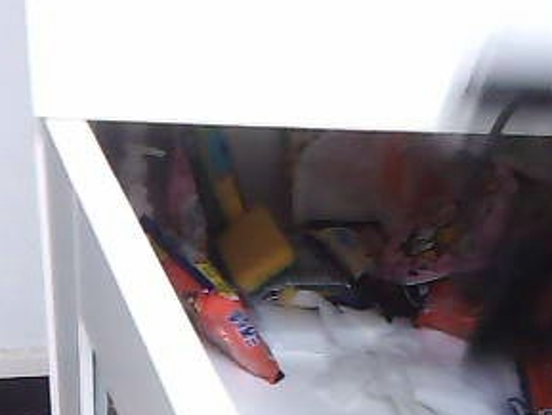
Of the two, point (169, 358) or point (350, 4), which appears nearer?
point (169, 358)

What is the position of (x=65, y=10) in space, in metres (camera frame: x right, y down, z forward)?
(-0.096, -0.089, 0.409)

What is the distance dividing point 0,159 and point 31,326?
312 millimetres

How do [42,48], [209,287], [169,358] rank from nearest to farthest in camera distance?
[169,358] → [42,48] → [209,287]

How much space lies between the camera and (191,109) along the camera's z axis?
17.31 inches

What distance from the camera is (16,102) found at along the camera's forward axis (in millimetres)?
1196

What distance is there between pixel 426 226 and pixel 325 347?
204 millimetres

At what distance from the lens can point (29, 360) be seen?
1442 millimetres

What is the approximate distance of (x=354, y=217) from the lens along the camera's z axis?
44.07 inches

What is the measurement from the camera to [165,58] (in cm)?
42.6

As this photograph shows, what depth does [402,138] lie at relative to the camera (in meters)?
1.09

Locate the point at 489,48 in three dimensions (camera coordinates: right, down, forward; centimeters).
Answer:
(10.8, -7.9, 44.8)

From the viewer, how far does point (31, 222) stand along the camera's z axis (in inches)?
51.29

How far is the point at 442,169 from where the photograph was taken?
1.11 meters

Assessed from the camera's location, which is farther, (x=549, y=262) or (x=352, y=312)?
(x=352, y=312)

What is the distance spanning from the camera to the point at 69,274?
0.43 meters

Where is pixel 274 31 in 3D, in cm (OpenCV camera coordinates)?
(-0.1, -8.4, 42.7)

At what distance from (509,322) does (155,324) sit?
14.0 cm

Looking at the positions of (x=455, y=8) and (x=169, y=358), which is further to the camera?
(x=455, y=8)

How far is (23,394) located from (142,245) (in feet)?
4.13

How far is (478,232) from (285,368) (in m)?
0.27

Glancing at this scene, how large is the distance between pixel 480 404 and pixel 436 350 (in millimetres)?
85

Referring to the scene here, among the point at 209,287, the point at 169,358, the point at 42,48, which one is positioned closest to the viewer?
the point at 169,358
